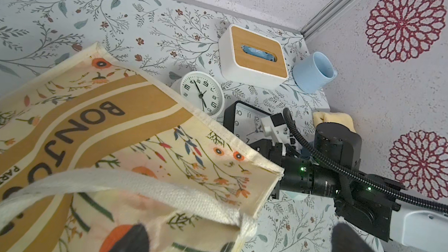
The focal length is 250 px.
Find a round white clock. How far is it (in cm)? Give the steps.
Location: (200, 89)
Edges: (183, 75), (223, 106)
Apparent span = √((223 - 183)² + (106 - 75)²) = 51 px
Real span ≈ 11.1 cm
Distance from the camera = focal length · real span / apparent span = 250 · 11.1 / 51 = 54.4 cm
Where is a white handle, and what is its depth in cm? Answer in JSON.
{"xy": [83, 180], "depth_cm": 17.9}
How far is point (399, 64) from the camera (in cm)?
73.9
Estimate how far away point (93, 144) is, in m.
0.23
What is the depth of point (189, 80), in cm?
49.7
